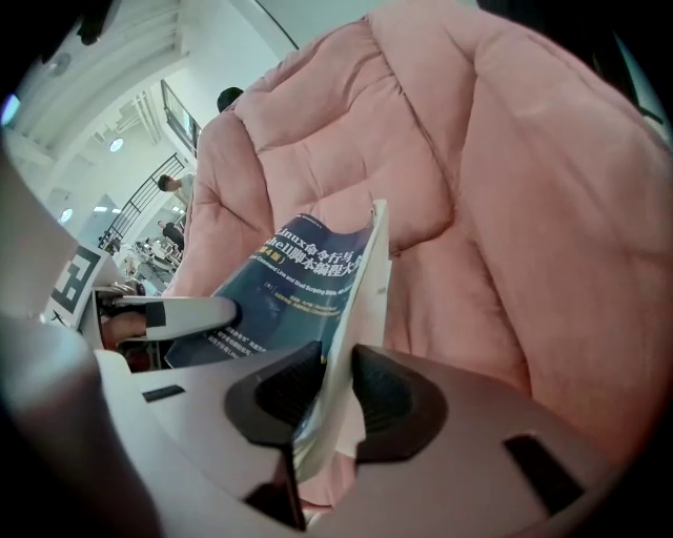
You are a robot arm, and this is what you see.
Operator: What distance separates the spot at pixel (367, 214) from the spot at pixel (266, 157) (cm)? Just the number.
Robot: 26.6
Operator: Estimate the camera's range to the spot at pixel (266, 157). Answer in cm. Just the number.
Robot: 29.5
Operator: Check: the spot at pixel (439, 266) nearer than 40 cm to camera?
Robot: yes
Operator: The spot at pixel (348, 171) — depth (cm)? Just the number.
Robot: 25.6
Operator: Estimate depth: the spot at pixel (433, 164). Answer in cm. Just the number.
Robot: 17.4
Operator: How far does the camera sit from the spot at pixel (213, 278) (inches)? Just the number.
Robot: 8.3
